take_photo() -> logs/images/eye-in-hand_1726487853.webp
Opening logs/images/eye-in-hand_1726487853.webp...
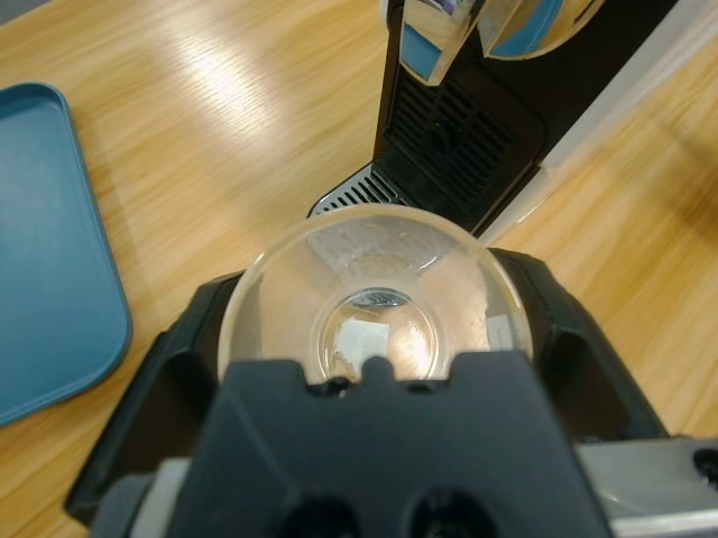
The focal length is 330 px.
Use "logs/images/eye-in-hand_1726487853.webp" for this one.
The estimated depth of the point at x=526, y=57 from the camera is 10 cm.
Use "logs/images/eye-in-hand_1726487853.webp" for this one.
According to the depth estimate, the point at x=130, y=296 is 21 cm from the camera.
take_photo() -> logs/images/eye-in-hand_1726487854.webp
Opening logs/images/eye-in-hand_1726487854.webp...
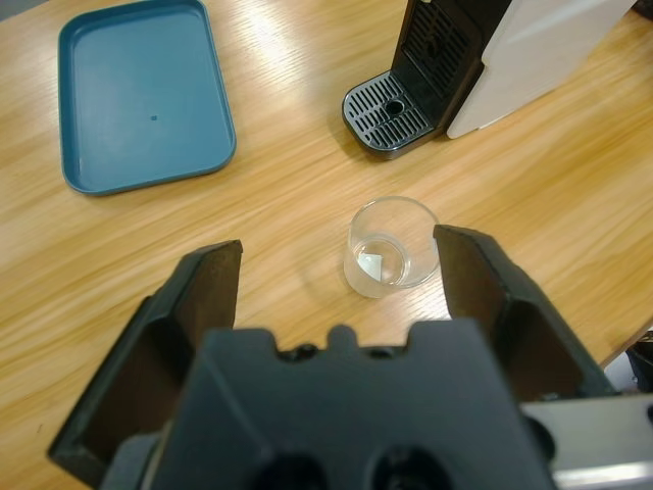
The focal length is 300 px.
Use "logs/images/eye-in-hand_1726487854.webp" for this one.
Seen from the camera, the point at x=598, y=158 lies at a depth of 34 cm.
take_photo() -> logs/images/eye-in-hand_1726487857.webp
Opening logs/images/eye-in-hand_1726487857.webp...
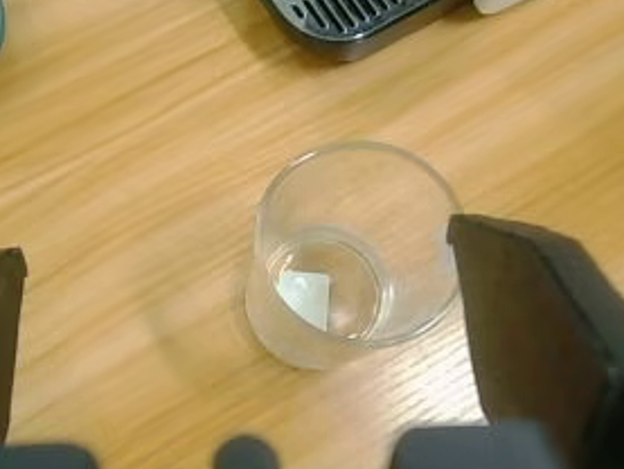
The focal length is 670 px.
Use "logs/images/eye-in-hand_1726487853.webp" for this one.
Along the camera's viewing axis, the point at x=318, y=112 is 27 cm out.
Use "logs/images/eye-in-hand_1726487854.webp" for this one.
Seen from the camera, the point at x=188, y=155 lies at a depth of 31 cm.
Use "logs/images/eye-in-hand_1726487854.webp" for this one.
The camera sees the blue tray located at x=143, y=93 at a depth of 33 cm.
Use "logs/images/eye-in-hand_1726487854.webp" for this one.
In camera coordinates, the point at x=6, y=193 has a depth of 29 cm.
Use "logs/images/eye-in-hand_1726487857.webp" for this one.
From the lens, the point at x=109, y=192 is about 30 cm away.
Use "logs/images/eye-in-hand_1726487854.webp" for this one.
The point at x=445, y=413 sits 4 cm from the camera.
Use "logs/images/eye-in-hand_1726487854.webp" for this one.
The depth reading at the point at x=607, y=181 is 34 cm.
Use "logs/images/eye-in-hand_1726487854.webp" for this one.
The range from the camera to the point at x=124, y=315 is 27 cm.
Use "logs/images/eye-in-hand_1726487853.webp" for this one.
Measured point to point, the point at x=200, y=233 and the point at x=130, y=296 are 6 cm apart.
